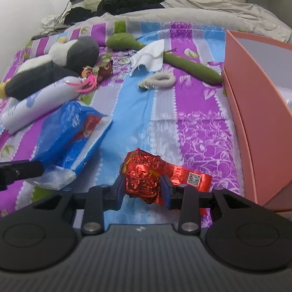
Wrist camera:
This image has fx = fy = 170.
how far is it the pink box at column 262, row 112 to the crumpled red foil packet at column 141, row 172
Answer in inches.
5.4 in
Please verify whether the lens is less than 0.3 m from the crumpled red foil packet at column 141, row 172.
Yes
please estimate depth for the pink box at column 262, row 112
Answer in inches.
5.4 in
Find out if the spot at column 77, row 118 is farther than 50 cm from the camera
No
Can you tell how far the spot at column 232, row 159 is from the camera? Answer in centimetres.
18.7 cm
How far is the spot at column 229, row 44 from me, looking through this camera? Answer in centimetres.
23.5 cm
